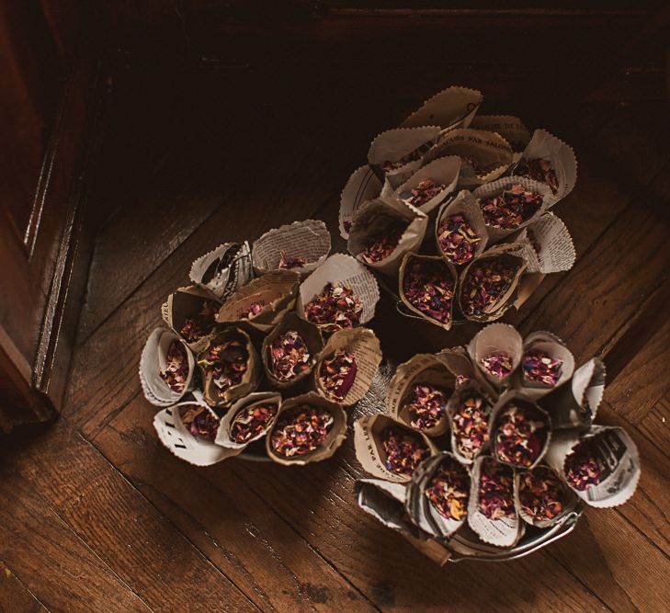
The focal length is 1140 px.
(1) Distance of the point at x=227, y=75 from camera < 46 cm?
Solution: no
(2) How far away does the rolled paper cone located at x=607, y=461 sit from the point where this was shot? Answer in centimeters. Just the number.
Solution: 94.8
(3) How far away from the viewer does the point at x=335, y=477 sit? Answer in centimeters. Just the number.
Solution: 104.0
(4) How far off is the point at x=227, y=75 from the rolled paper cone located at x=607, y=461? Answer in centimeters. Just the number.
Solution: 49.7
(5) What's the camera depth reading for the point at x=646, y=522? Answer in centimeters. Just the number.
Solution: 103.5
